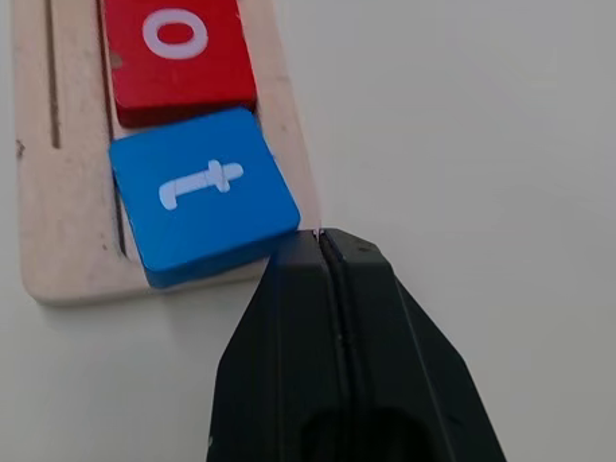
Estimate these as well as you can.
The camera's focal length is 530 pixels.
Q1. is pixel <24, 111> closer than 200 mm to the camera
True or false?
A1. true

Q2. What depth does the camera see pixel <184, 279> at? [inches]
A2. 3.8 in

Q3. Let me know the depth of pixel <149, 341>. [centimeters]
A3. 10.0 cm

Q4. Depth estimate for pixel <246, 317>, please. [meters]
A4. 0.079 m

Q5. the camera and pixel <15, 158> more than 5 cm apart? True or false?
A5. true

